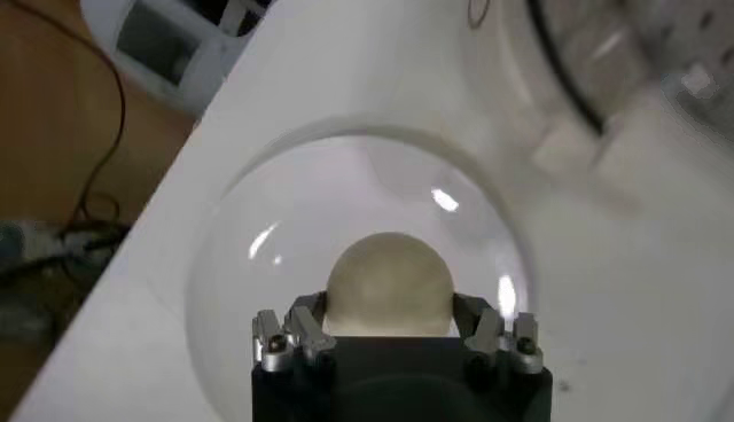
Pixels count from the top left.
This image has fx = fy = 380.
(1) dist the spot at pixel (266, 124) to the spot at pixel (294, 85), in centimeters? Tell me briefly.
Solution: Somewhere around 4.6cm.
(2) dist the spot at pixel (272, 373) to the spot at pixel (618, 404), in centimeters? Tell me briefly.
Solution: Somewhere around 39.7cm.
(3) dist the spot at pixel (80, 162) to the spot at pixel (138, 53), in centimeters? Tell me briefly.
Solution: Somewhere around 42.9cm.
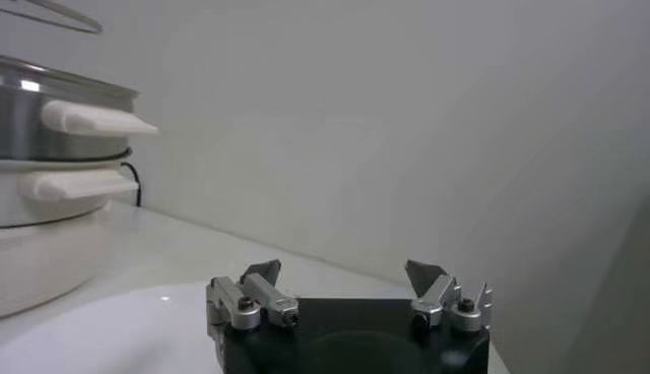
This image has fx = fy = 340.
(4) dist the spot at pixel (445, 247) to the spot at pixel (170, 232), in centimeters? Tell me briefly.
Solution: Somewhere around 46.9cm.
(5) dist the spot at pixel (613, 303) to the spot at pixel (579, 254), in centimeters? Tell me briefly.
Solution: Somewhere around 10.3cm.
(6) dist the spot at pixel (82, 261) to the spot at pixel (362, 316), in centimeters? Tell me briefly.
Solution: Somewhere around 33.2cm.
